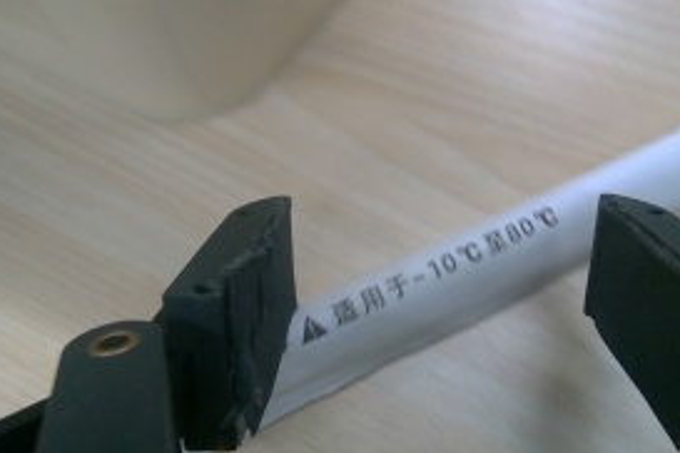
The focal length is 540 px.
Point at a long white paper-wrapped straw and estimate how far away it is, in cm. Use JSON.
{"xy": [447, 287], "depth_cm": 11.7}
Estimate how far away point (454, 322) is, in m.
0.116
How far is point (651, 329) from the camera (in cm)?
7.7
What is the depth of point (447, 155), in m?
0.136
